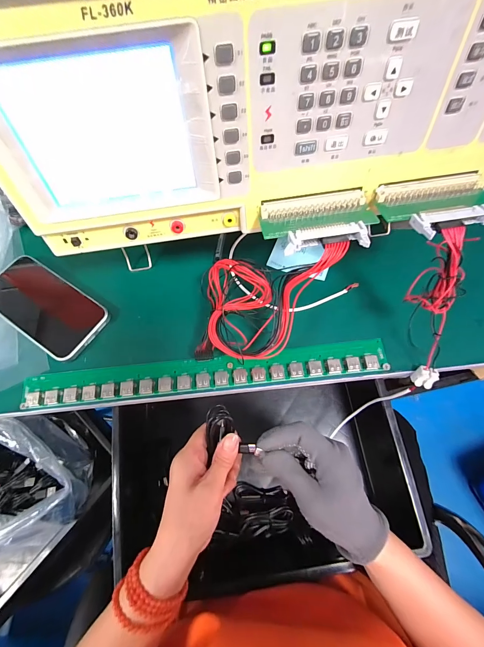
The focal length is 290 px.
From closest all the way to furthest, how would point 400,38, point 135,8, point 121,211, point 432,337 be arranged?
point 135,8, point 400,38, point 121,211, point 432,337

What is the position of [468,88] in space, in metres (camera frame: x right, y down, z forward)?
(0.163, -0.169, 0.210)

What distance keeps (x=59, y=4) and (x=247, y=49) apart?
0.105 meters

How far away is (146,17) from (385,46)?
148mm

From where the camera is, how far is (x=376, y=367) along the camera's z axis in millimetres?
305

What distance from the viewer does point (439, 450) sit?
1.025 m

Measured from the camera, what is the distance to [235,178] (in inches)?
9.39

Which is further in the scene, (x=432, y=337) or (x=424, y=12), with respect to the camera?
(x=432, y=337)

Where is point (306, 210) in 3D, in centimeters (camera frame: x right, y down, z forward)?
(5.7, -10.2, 25.9)

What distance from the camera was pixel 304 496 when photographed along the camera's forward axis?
26.1 centimetres

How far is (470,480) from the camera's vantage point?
0.976 m

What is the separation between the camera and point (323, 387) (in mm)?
488

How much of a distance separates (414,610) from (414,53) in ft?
1.422

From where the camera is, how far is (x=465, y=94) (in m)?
0.212

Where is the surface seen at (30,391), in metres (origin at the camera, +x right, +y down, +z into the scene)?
(-0.231, 0.074, 0.313)

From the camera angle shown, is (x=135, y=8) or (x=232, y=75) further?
(x=232, y=75)

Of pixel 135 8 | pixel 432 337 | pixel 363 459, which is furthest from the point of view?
pixel 363 459

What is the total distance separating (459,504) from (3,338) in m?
1.349

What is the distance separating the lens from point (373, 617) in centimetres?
26.8

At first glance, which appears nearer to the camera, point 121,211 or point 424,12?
point 424,12

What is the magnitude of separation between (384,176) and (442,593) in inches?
15.03

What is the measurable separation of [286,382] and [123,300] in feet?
0.742

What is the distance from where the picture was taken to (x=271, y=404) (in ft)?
1.581
